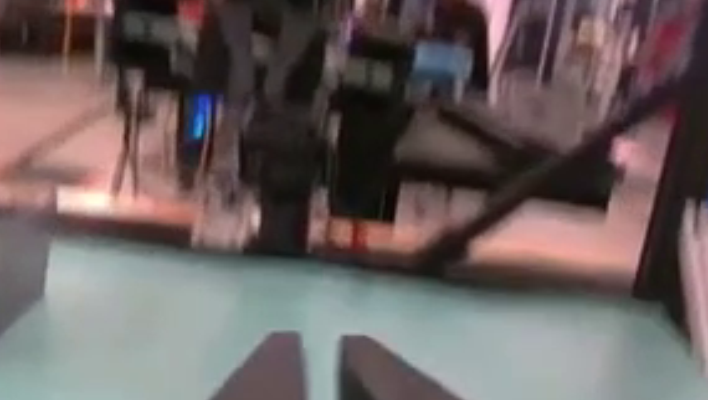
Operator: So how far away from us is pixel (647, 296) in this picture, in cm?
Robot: 86.2 cm.
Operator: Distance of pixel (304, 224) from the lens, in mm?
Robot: 815 mm.
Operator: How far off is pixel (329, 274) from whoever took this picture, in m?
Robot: 0.824 m.
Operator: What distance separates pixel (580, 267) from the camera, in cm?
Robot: 89.3 cm.
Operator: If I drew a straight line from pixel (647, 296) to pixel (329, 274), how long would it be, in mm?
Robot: 327 mm.
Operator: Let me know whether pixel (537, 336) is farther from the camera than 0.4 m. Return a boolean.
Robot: True
